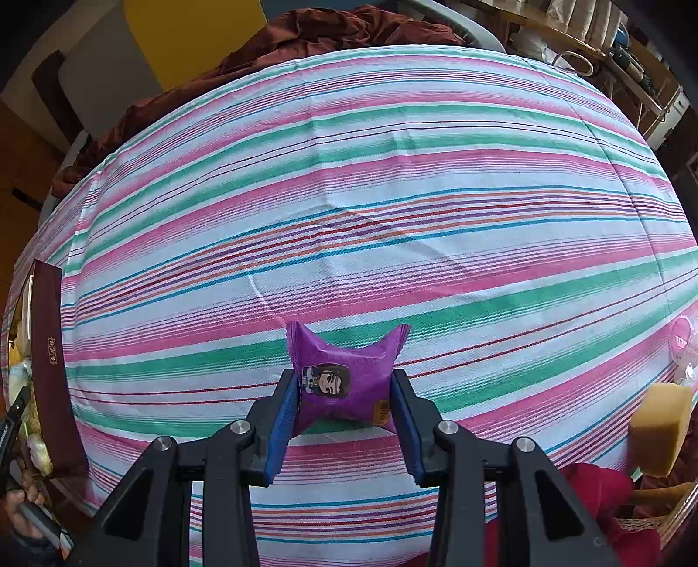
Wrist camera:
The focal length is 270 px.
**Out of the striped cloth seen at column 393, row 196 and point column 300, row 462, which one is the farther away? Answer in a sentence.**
Between the striped cloth seen at column 393, row 196 and point column 300, row 462, the one lying at greater depth is the striped cloth seen at column 393, row 196.

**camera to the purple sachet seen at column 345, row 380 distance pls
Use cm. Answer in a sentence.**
The camera's distance to the purple sachet seen at column 345, row 380 comes out to 11.0 cm.

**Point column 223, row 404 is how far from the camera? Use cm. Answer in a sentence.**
From where the picture was taken, point column 223, row 404 is about 14.8 cm away.

